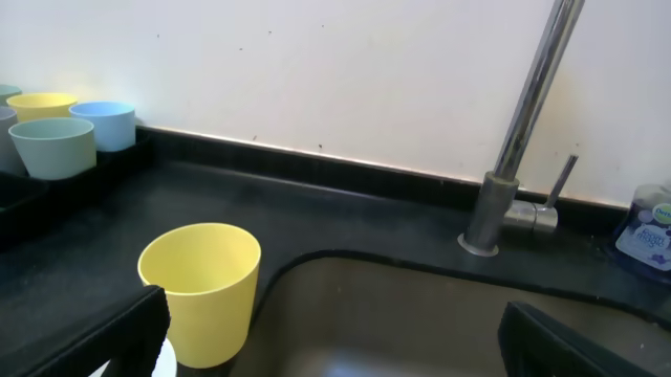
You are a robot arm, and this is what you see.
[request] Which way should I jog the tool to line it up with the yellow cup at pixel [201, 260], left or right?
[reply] Left for the yellow cup at pixel [201, 260].
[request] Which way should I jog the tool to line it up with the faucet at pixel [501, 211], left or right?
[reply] Right for the faucet at pixel [501, 211].
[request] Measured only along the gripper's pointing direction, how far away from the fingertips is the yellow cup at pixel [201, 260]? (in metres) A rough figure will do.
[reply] 0.14 m in the pointing direction.
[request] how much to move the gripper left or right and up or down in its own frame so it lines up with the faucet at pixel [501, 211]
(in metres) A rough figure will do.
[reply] To center the faucet at pixel [501, 211] on the tool axis, the gripper moves 0.18 m to the right and 0.12 m down.
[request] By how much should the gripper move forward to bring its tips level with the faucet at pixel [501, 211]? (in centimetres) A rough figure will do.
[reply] It's 25 cm.
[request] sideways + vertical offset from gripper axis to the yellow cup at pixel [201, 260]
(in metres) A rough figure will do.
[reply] You'd move 0.11 m to the left and 0.10 m down.
